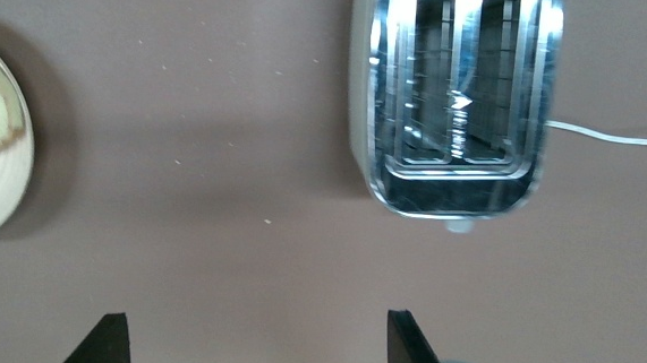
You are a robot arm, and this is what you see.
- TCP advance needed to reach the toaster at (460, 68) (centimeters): 21
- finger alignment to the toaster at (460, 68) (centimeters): 16 to the right, 11 up
